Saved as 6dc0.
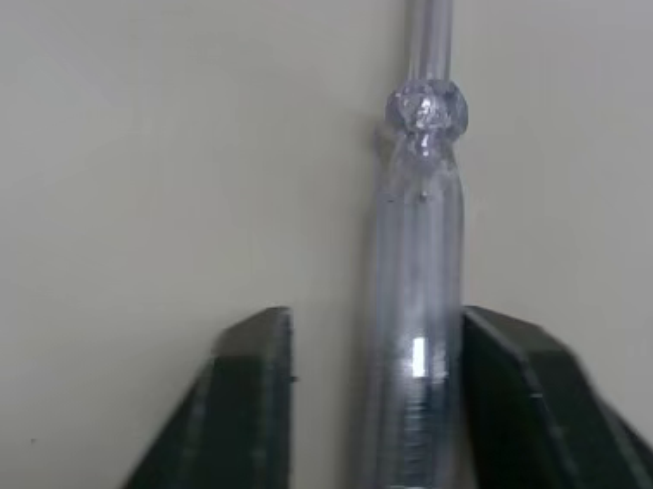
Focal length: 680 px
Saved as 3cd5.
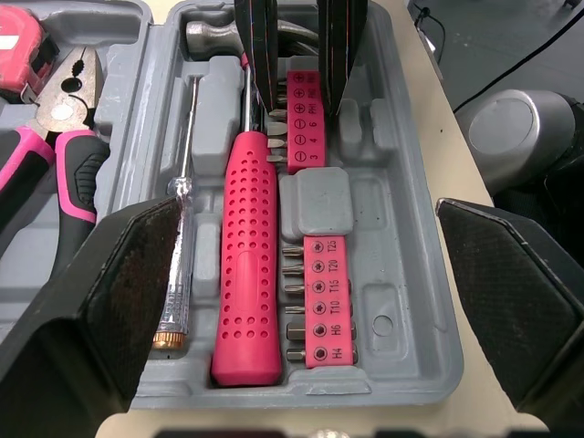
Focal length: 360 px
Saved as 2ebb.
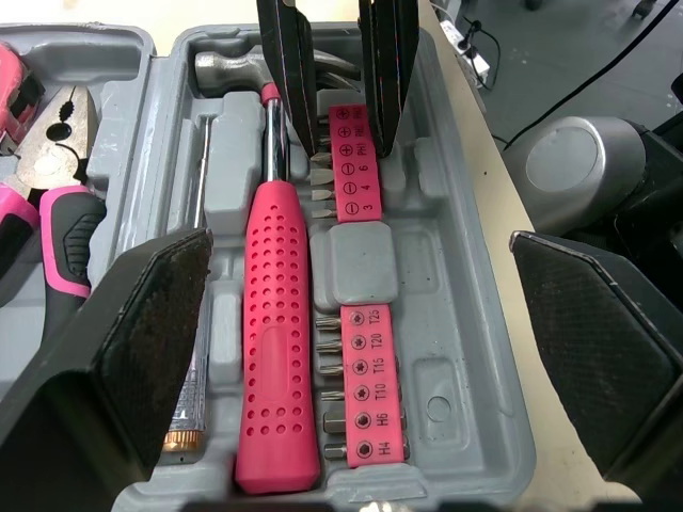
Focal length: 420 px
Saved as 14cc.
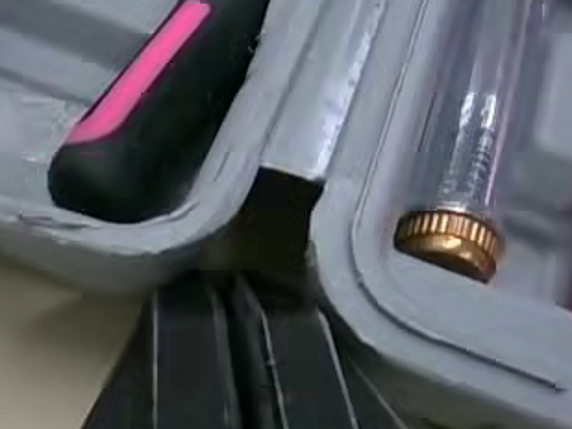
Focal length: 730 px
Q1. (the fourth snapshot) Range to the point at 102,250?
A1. 7.8cm.

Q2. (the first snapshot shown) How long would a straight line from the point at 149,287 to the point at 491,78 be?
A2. That's roughly 6.6cm.

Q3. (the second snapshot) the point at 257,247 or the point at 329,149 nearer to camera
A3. The point at 257,247 is nearer.

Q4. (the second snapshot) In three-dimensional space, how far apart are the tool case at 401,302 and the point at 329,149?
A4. I'd say 7.6cm.

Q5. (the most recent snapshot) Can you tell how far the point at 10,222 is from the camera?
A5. Around 8.0cm.

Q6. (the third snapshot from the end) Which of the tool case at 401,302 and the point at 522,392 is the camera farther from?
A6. The tool case at 401,302 is further.

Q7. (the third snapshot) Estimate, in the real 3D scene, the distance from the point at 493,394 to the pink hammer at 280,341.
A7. Roughly 6.7cm in a straight line.

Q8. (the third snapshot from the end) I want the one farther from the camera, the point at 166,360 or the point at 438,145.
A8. The point at 438,145.

